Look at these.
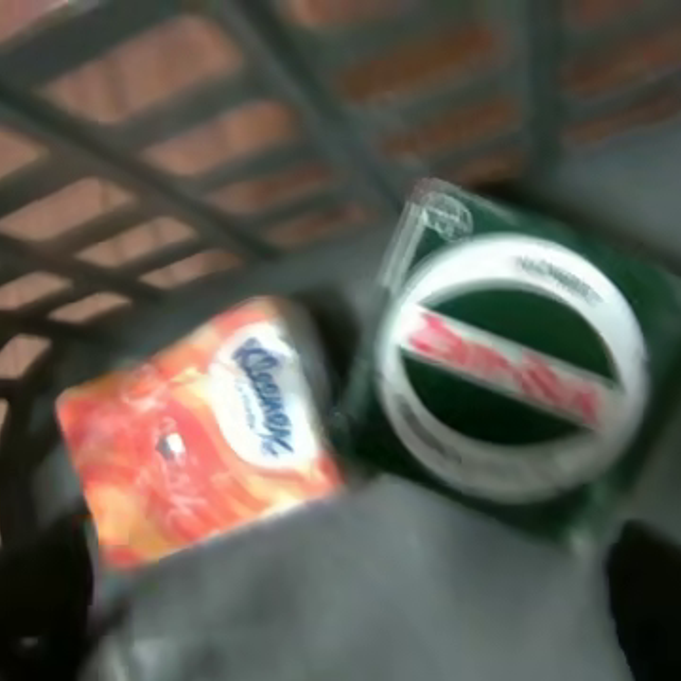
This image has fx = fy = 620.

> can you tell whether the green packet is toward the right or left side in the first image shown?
right
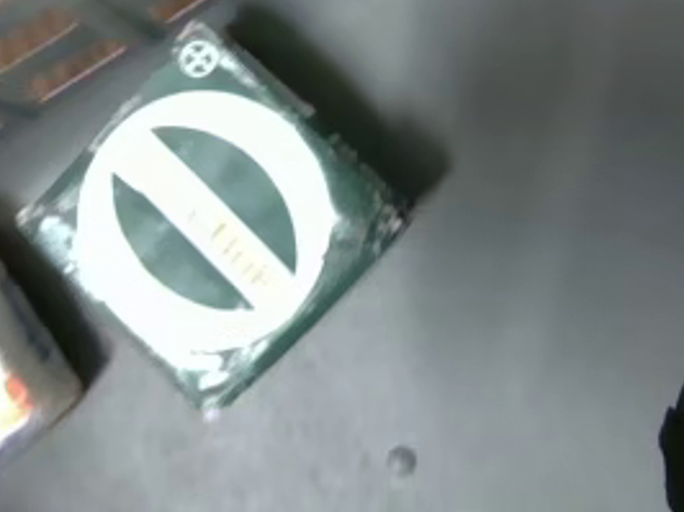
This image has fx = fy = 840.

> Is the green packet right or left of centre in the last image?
left
